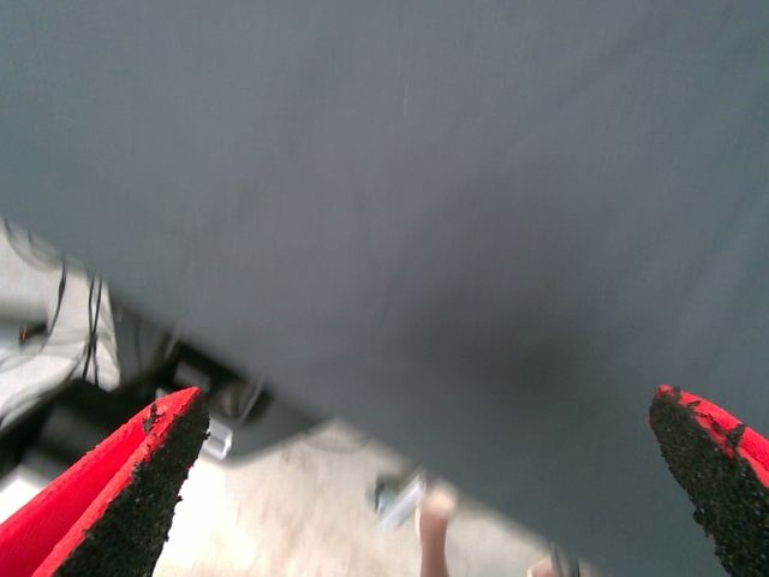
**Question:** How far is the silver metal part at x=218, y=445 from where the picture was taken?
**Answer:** 891 mm.

